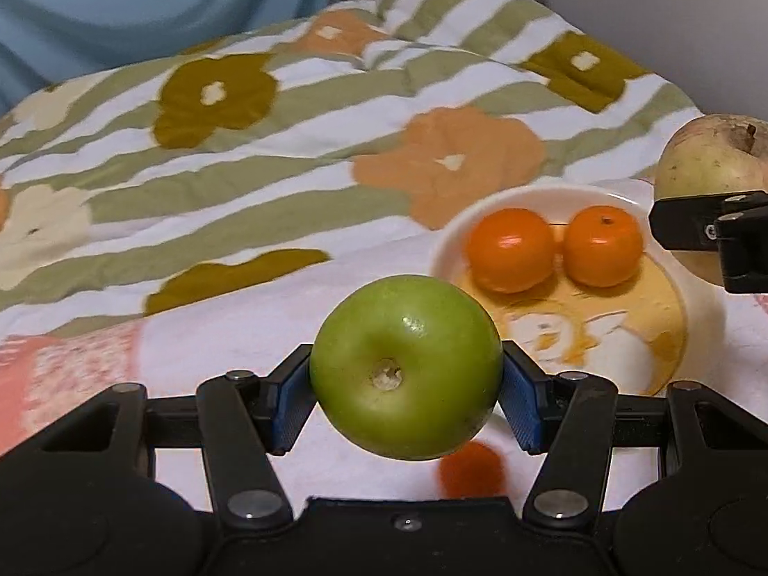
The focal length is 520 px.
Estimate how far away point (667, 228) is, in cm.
16.1
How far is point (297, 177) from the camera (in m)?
0.74
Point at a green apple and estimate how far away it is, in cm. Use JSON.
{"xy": [406, 367], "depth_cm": 11.8}
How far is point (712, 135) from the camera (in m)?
0.17
